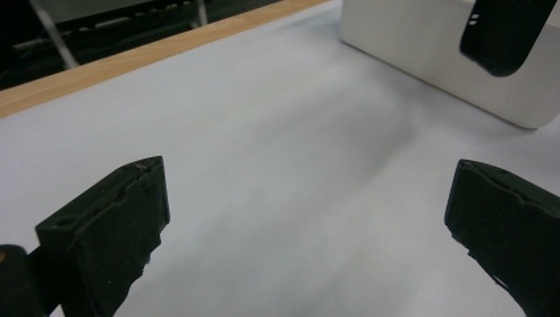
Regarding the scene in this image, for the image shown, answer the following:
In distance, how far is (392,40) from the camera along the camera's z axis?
340 millimetres

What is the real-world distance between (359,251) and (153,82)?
0.287 meters

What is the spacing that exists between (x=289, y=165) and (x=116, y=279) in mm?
190

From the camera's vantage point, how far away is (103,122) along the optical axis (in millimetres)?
283

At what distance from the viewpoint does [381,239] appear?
204 mm

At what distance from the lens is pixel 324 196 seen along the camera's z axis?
22.8 cm

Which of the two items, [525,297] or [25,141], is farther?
[25,141]

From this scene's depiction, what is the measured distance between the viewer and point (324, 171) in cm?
24.5

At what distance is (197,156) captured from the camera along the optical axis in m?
0.254

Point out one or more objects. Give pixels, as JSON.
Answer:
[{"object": "white box", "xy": [456, 60]}]

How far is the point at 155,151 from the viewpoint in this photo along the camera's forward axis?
10.14 inches

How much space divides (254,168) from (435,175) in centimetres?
15.5

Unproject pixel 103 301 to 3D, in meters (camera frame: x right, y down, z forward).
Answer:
(-0.038, 0.031, 0.062)

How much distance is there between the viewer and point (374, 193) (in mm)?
230

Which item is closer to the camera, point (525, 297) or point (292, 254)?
point (525, 297)

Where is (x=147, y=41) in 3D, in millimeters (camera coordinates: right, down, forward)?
(-813, -718, 1743)

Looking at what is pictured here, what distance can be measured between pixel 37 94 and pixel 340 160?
1.202 ft

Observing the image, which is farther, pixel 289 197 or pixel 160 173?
pixel 289 197
